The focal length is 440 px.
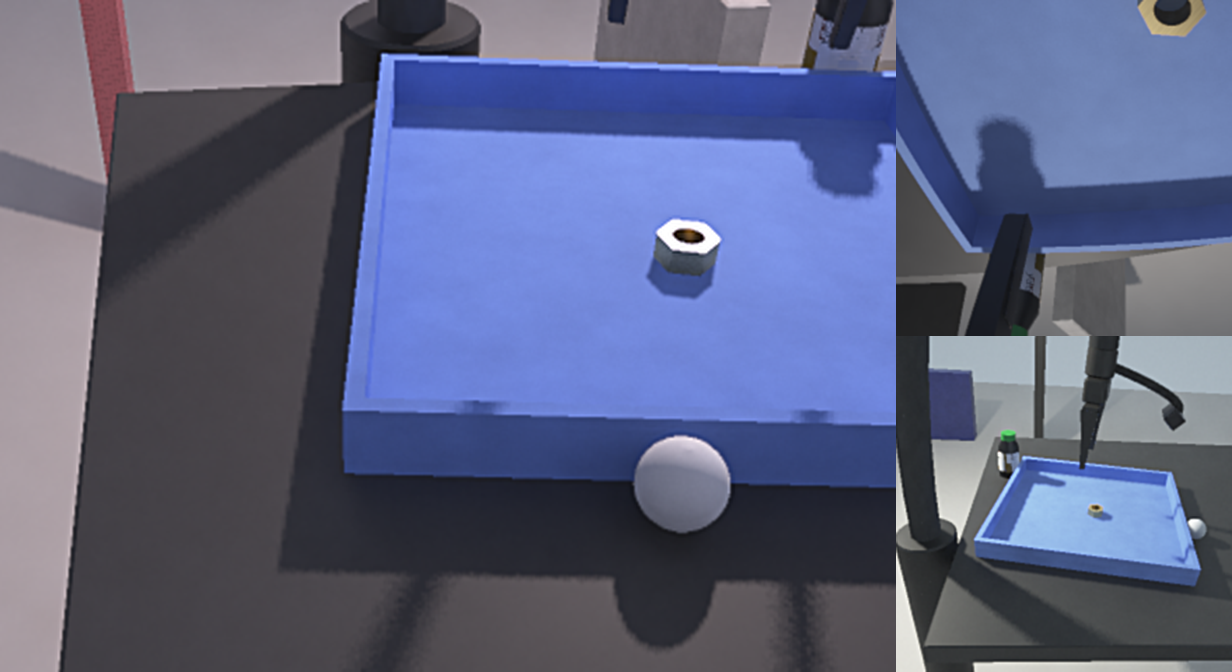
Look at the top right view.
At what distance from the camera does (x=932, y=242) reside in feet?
1.23

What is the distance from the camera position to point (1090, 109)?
23.5 centimetres

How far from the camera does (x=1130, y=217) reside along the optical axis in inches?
11.76

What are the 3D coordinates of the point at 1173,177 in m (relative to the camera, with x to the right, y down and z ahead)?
(0.069, 0.007, 0.271)

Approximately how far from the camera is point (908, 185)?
0.31 m

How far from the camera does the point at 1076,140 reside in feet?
0.83

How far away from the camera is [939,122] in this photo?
256 mm

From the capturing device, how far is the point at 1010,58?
8.45 inches

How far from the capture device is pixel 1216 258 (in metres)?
1.90

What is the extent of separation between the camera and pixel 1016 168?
0.28 m
